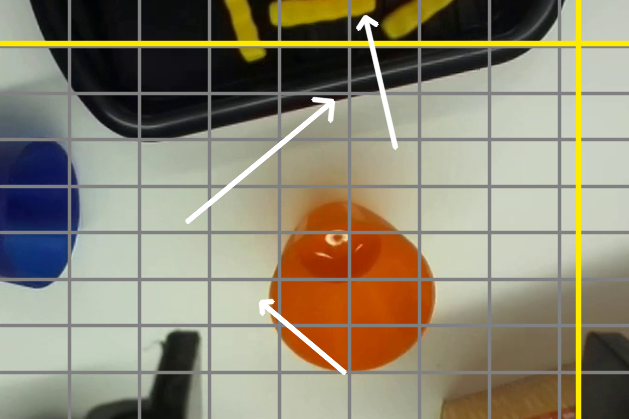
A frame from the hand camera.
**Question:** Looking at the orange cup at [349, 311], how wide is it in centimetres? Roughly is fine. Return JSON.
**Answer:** {"result_cm": 8}

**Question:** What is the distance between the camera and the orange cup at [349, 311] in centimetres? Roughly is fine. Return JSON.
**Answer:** {"result_cm": 35}

